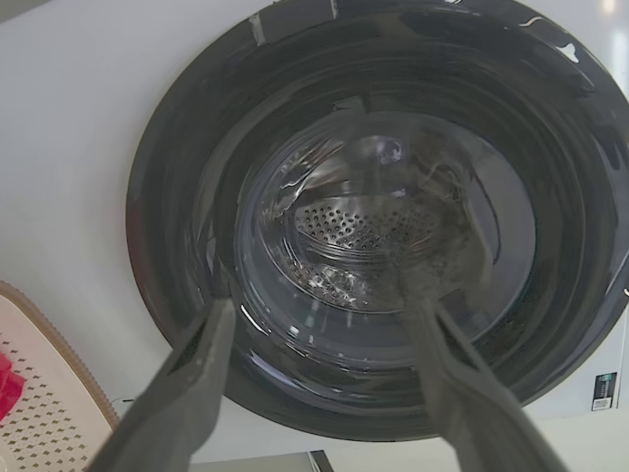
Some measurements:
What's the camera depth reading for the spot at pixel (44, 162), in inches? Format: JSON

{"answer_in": 16.4}

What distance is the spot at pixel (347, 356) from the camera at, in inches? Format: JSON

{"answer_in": 19.8}

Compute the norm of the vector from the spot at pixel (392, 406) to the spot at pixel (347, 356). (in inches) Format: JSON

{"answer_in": 3.0}

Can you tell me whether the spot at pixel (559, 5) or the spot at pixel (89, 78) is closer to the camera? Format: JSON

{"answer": "spot at pixel (559, 5)"}

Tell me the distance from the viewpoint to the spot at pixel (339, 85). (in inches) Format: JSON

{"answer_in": 14.1}

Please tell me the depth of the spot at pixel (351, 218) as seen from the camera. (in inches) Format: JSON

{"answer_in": 17.9}

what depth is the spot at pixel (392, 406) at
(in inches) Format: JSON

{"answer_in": 19.6}

